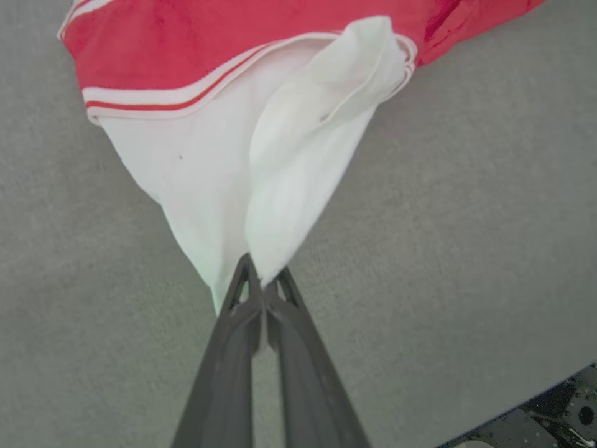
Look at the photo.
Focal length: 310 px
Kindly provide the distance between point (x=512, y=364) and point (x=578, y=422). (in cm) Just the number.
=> 33.2
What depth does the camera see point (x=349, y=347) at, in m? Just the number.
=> 0.192
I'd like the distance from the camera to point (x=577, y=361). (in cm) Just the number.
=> 22.1
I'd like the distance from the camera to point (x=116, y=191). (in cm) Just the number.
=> 18.2
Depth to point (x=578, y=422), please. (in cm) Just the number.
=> 40.7
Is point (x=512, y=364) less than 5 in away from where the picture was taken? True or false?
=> False
